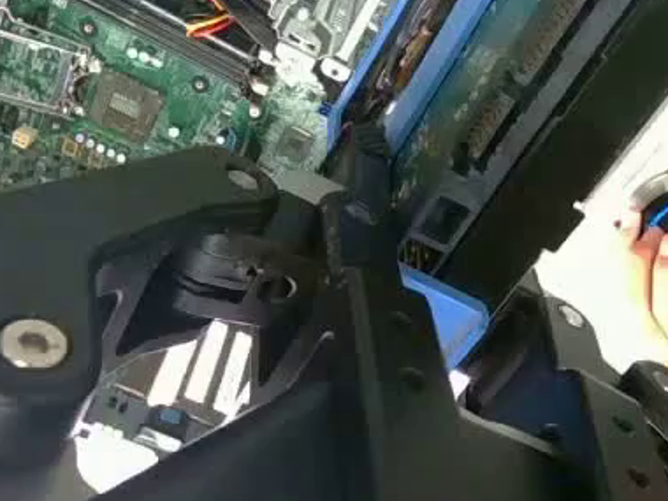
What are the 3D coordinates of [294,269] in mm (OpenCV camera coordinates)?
(-6, 3, 108)

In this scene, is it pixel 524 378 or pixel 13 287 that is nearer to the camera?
pixel 13 287

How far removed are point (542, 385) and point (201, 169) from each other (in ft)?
0.204

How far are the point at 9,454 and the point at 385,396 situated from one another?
1.44 inches

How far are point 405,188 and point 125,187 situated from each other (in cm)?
5.5

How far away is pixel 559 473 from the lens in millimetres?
86

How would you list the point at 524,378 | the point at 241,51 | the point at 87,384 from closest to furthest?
the point at 87,384 < the point at 524,378 < the point at 241,51

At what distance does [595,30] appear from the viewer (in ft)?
0.330

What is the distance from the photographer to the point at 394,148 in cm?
14.2

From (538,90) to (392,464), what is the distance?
0.066 meters

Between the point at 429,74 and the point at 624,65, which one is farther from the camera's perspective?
the point at 429,74

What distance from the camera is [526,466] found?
8.4 cm

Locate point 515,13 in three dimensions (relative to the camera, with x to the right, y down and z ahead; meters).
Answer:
(0.029, -0.038, 0.109)

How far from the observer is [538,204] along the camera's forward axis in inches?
4.55

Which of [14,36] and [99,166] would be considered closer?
[14,36]

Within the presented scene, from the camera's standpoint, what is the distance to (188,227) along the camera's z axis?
0.098 metres

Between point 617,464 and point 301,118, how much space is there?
0.399 metres

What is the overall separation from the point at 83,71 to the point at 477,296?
0.394 meters

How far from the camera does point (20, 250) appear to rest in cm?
7.6

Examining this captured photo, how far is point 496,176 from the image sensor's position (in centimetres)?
11.5

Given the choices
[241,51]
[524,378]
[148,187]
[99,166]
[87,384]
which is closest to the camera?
[87,384]

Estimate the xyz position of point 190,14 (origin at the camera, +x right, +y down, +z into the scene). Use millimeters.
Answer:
(-85, -140, 418)

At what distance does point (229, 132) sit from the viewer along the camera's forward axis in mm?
468
